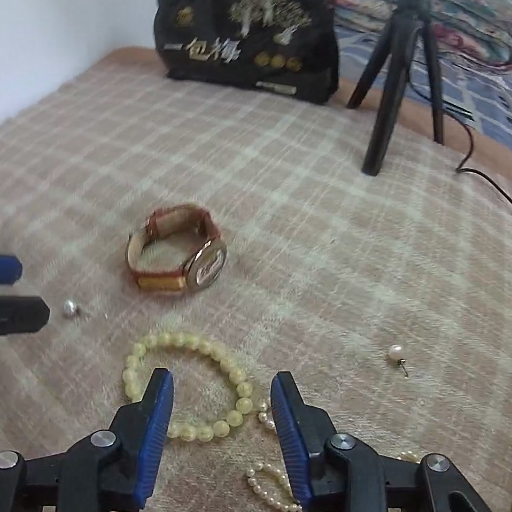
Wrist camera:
Prompt: Is a finger opening of 10 centimetres wide enough for the watch @ 204,263? (yes/no)
Response: Yes.

Prompt: If someone dragged the black snack bag @ 263,34 to the watch @ 204,263, would that drag bring the object closer to the camera or farther from it?
Response: Closer.

Prompt: Which way in the image, up or down, should the robot move the black snack bag @ 263,34 to put it at the watch @ 204,263?
Response: Down.

